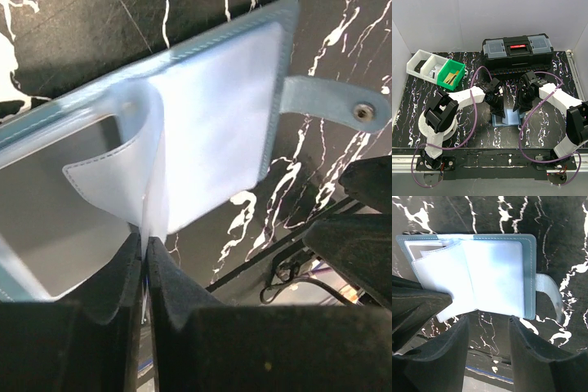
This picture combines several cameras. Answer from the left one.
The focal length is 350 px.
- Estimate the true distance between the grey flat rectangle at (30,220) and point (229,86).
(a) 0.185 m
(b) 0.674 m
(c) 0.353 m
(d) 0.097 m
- (d) 0.097 m
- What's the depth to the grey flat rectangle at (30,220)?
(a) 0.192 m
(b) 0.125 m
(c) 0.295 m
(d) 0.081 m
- (b) 0.125 m
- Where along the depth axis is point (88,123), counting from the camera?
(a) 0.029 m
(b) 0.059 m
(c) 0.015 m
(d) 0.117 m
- (d) 0.117 m
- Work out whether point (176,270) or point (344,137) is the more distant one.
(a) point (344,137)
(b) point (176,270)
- (a) point (344,137)
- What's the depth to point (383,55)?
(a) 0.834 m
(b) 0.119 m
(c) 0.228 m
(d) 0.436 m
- (c) 0.228 m
